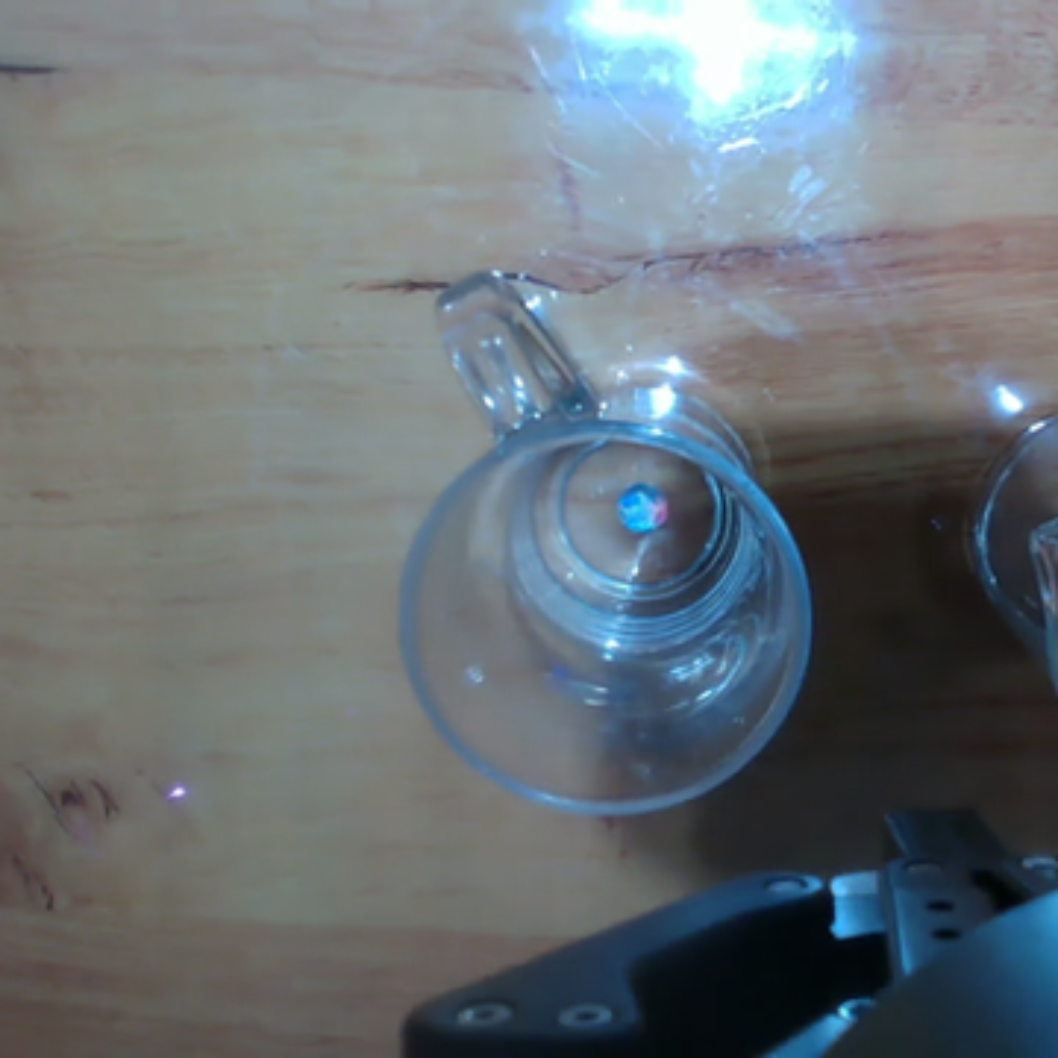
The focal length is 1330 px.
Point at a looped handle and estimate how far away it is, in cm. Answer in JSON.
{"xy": [512, 365], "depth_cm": 40.8}
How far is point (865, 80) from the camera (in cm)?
38.9
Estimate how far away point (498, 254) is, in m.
0.401
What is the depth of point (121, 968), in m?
0.460
